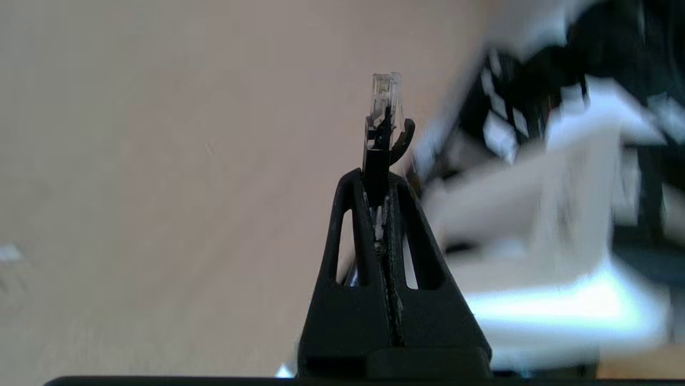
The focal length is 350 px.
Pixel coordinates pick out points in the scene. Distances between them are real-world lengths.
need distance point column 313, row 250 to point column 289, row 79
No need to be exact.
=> 0.17m
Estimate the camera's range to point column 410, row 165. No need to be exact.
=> 0.41m
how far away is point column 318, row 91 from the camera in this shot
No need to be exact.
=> 0.37m
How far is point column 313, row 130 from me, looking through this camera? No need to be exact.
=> 0.36m
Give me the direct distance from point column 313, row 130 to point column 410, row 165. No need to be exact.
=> 0.12m
